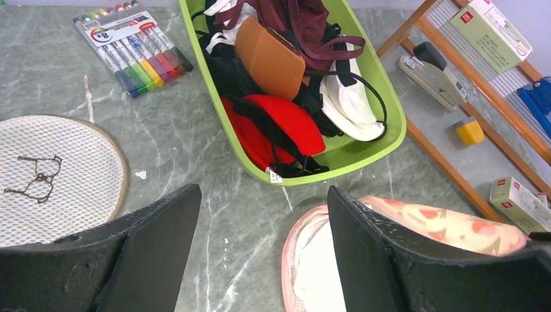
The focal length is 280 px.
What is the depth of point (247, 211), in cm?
38.0
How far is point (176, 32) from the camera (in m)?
0.44
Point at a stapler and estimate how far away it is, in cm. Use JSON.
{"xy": [425, 67], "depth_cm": 53.3}
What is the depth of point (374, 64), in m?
0.45
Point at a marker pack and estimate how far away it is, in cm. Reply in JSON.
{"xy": [134, 48], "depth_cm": 39.5}
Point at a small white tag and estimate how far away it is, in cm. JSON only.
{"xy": [276, 179], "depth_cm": 31.9}
